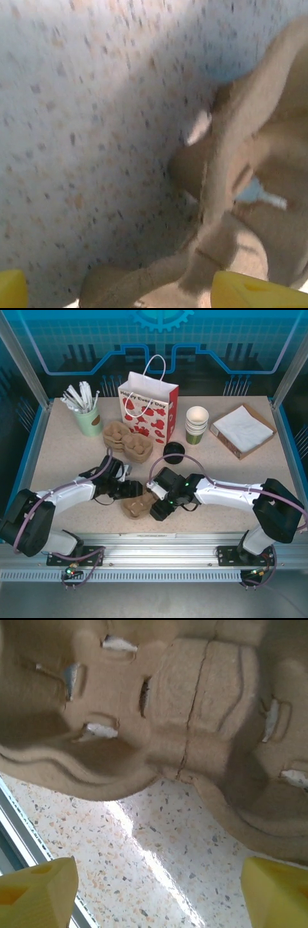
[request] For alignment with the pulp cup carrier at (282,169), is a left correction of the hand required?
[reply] no
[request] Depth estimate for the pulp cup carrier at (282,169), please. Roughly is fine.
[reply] That's 0.16 metres.
